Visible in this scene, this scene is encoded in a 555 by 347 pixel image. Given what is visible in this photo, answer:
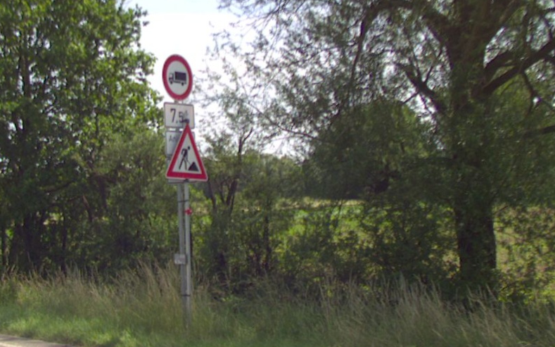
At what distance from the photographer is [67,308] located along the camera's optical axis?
11466mm

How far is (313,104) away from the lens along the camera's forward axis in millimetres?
13709

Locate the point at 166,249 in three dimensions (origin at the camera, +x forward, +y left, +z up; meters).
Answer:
(17.92, 2.84, -1.89)

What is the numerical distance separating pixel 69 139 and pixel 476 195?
12080 mm

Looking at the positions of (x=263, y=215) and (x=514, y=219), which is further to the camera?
(x=263, y=215)

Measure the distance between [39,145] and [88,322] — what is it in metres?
10.9

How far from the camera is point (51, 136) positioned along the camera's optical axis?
20.4 metres

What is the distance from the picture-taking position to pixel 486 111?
14.3 meters

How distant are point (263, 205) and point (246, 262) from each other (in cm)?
181

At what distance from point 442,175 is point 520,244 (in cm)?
187

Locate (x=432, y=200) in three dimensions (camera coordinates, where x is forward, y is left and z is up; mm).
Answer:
(14935, -2966, -554)

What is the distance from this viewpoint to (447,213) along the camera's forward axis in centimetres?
1336

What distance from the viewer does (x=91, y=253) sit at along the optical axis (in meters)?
18.1

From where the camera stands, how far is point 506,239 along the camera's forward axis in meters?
14.4

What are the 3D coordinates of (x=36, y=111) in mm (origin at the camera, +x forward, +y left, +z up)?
(19108, 6763, 1746)

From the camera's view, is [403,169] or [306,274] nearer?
[403,169]

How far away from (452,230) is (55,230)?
16.7 meters

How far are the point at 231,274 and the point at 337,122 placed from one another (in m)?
4.08

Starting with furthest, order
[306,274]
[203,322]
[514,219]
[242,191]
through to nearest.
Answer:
[242,191] > [306,274] > [514,219] > [203,322]

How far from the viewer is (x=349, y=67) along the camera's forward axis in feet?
46.9

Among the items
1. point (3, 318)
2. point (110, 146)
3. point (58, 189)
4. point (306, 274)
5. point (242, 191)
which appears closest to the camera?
point (3, 318)

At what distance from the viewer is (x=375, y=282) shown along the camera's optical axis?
16113 mm

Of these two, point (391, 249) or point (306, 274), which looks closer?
point (391, 249)
